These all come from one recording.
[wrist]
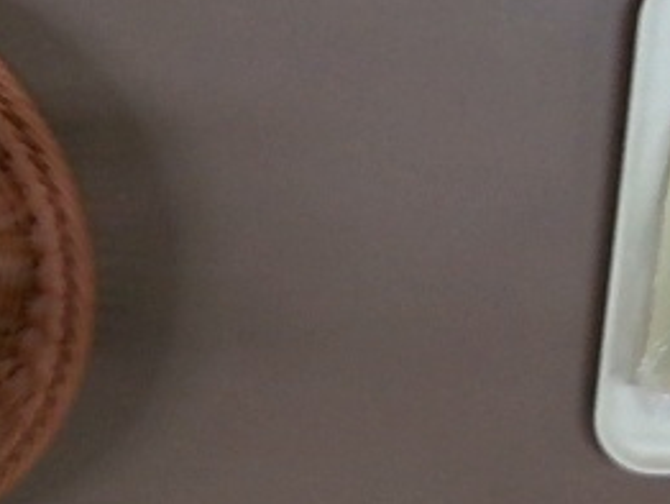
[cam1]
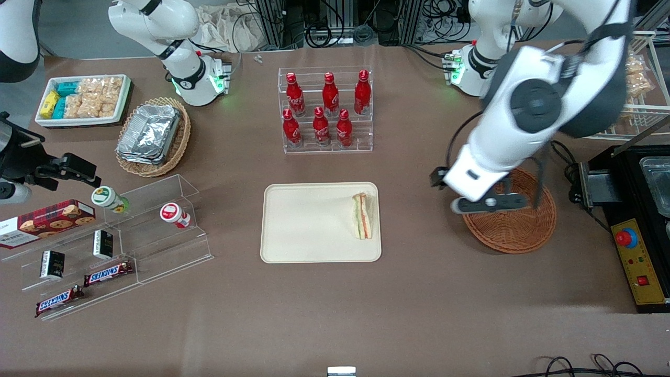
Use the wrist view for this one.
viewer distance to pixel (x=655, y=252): 19.7 inches.
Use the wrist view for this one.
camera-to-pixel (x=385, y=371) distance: 20.4 inches.
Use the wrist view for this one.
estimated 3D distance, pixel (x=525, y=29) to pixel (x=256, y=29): 5.0 inches.
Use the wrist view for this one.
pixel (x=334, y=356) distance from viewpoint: 20.3 inches.
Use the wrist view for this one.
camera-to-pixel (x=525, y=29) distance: 18.6 inches.
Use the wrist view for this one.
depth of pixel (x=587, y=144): 19.2 inches.
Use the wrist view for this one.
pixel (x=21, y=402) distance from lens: 18.7 inches.
